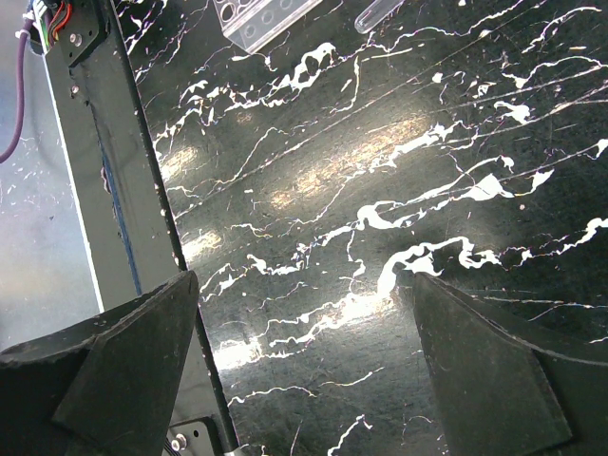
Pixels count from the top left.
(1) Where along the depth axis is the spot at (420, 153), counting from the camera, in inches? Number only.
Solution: 9.7
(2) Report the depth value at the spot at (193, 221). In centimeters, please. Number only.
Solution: 34.2
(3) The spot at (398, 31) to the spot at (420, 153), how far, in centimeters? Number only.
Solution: 8.8
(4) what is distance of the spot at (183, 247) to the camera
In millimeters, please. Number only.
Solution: 347
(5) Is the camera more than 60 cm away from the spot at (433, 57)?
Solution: no
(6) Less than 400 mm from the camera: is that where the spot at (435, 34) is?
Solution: yes
